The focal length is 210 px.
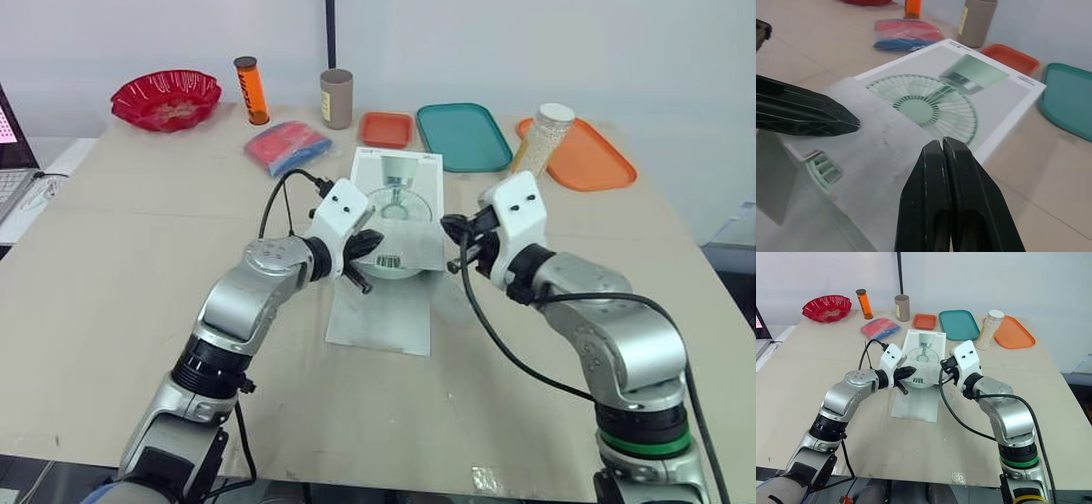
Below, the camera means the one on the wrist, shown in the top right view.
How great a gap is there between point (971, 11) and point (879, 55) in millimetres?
218

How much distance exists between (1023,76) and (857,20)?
447 millimetres

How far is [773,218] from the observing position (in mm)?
168

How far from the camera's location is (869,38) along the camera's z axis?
45.2 cm

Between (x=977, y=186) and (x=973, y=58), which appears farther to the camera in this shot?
(x=973, y=58)

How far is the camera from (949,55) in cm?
25.7

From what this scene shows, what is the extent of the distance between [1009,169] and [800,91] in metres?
0.22

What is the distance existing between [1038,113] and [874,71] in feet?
0.85

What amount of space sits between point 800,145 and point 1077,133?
1.118ft

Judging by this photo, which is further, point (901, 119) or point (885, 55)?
point (885, 55)

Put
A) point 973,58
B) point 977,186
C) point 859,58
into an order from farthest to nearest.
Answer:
point 859,58 > point 973,58 > point 977,186

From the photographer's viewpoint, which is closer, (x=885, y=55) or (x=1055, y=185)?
(x=1055, y=185)

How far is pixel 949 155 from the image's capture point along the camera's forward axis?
0.08m

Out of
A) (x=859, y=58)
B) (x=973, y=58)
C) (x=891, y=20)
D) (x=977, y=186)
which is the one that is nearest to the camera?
(x=977, y=186)

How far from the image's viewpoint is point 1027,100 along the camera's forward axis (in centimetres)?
21.2

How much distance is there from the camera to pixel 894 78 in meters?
0.21

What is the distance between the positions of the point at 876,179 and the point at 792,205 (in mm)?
111

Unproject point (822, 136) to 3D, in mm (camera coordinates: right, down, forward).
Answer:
(-75, 8, 151)

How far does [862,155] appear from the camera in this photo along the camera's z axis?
0.477ft

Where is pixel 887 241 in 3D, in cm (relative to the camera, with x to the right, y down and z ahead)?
(-1.9, 6.2, 10.9)

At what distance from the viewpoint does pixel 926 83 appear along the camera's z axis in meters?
0.21

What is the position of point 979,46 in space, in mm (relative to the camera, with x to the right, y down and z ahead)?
(133, -189, 486)

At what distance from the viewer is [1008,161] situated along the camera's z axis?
24.8 cm
